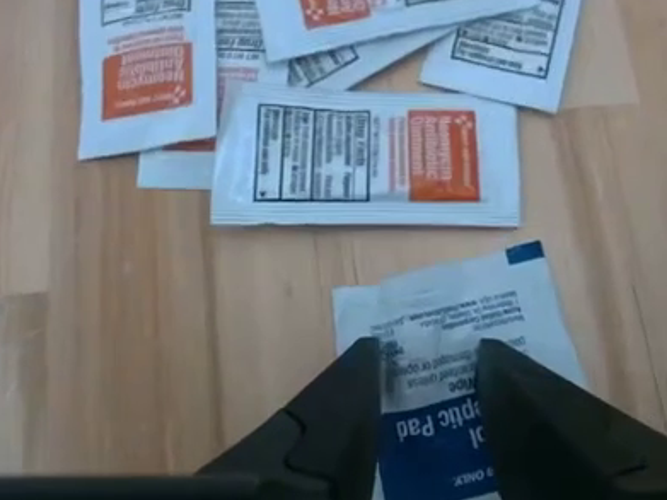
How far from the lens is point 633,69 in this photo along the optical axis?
91 mm

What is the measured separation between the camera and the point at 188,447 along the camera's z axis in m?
0.09

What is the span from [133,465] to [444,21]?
0.09 m

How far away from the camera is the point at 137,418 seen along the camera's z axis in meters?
0.09

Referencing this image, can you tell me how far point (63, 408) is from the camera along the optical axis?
91mm

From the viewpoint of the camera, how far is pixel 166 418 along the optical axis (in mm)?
89

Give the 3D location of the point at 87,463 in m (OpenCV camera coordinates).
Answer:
(-0.038, 0.033, 0.089)

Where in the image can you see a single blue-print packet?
(454, 323)

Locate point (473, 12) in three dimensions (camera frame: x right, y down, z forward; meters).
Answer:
(0.024, -0.040, 0.094)

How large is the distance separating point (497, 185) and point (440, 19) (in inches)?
1.19

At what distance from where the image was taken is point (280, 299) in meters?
0.09

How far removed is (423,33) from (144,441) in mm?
81

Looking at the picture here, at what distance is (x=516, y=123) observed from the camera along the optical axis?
91 millimetres

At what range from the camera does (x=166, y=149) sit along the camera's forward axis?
97 millimetres

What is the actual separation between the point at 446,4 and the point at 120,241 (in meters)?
0.07
